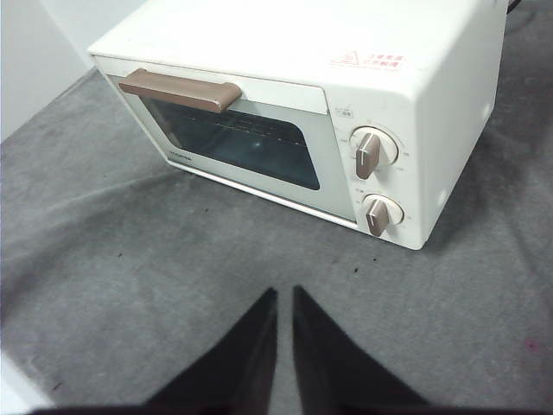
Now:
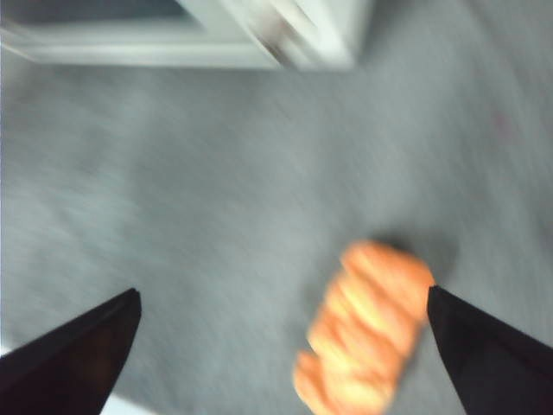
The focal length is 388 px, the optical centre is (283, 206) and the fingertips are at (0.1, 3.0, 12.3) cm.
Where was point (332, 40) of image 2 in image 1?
[414, 232]
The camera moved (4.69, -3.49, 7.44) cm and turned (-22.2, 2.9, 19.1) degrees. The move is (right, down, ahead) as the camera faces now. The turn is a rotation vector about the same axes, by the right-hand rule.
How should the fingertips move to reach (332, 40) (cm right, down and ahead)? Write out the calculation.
Match in image 1: (414, 232)
Lens distortion: small
With the camera's turn undone = (414, 232) rotated by (22.2, -2.9, -19.1) degrees = (377, 36)
Shift in x = 377 - 332 = 45 px
Pixels from centre = 377 - 283 = 94 px
Depth = (focal length * move right - pixels from centre * move ahead) / shift = (388 * 4.69 - 94 * 7.44) / 45 = (1819.72 - 699.36) / 45 = 1120.36 / 45 = 24.9 cm
Right of the camera = (x - centre x) * depth / focal length = (332 - 283) * 24.9 / 388 = 3.1 cm
Down from the camera = (y - centre y) * depth / focal length = (40 - 206) * 24.9 / 388 = -10.7 cm
From the fingertips = (right, down, depth) - fingertips = (3.1, -10.7, 24.9) - (0.1, 3.0, 12.3) = (3.0, -13.7, 12.6) cm
Would closing now pinch that exact spot? no
